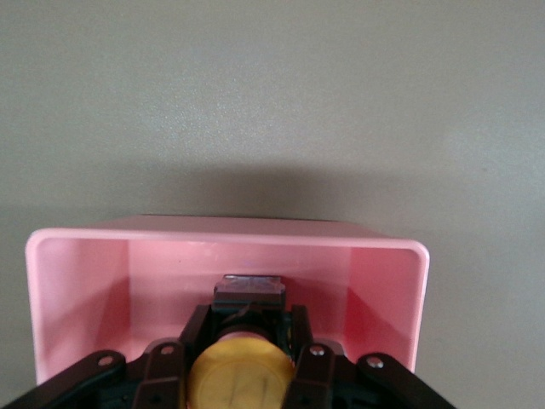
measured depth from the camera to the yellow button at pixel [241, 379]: 11.2 cm.
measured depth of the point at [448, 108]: 18.5 cm.
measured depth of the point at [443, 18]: 17.7 cm.
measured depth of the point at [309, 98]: 18.0 cm.
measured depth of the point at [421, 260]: 12.4 cm.
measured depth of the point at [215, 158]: 18.2 cm.
